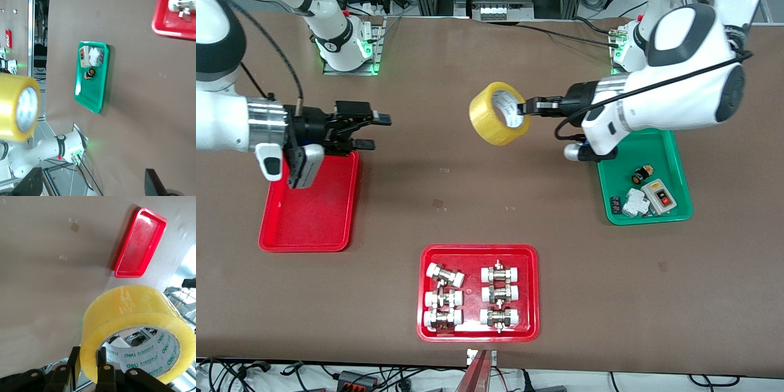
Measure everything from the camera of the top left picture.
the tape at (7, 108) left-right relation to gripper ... left
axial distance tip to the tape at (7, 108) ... 2.6 inches
